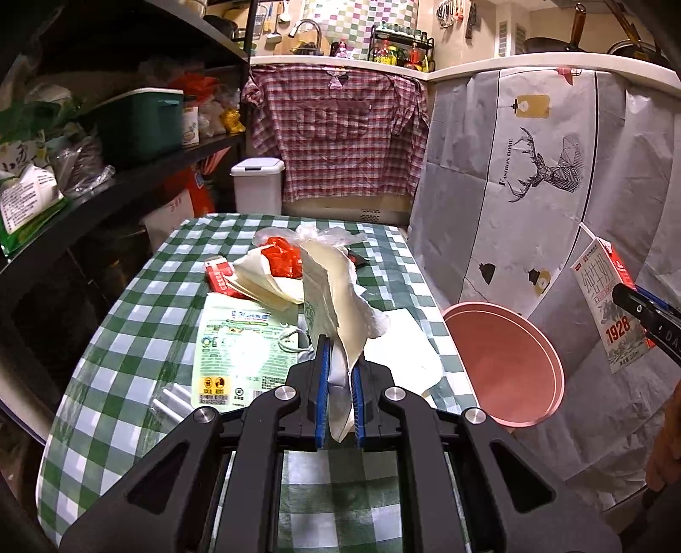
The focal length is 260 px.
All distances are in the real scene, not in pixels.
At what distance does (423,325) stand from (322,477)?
22.0 cm

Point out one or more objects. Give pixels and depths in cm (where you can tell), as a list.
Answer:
- pink basin (502, 362): 43.2 cm
- white lidded bin (256, 186): 92.3 cm
- green-checked tablecloth (128, 340): 23.9 cm
- cream paper bag (330, 293): 12.1 cm
- red box (219, 276)
- hanging plaid shirt (336, 131): 103.0 cm

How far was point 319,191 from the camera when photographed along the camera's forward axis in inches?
45.99

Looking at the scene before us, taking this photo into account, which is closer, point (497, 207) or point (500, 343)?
point (500, 343)

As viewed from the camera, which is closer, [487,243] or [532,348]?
[532,348]

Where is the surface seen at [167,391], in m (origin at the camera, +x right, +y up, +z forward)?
(-0.161, -0.107, 0.188)

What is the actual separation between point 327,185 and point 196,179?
1.993 feet

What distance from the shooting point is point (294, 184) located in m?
1.134

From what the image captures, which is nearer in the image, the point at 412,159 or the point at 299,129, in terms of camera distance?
the point at 299,129

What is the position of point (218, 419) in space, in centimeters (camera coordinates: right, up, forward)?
(-3.6, -4.2, 6.3)

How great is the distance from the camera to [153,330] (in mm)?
263

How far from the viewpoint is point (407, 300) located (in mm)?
362

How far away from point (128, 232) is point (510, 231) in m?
0.891

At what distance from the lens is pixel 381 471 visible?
17.2 centimetres

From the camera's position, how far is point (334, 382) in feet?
0.324

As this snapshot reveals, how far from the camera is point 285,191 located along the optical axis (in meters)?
1.095

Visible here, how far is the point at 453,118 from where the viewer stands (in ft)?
2.486

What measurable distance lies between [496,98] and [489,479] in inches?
31.28
